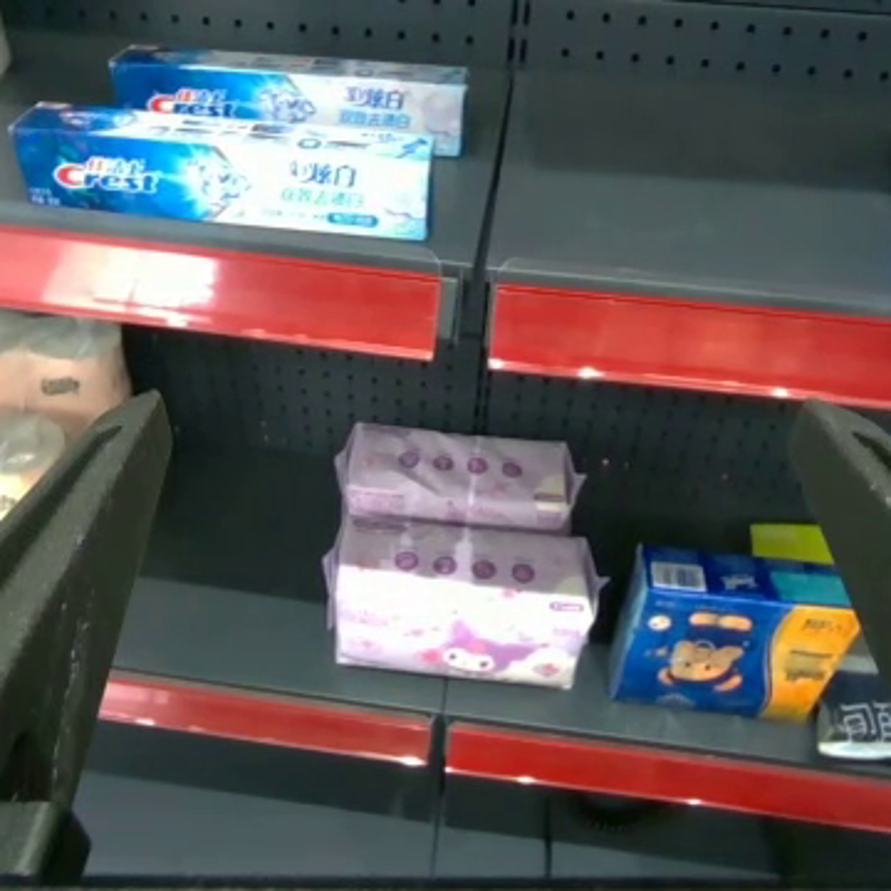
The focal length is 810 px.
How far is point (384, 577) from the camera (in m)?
0.618
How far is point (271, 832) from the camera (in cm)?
96.5
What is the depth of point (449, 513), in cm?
69.9
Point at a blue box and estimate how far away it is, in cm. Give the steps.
Pixel: (721, 629)
Edges: (621, 621), (850, 646)
Apparent size = √((850 - 621)² + (646 - 621)²) = 230 px
Real size ≈ 16.7 cm
Depth = focal length × real size / apparent size = 810 × 16.7 / 230 = 58.8 cm
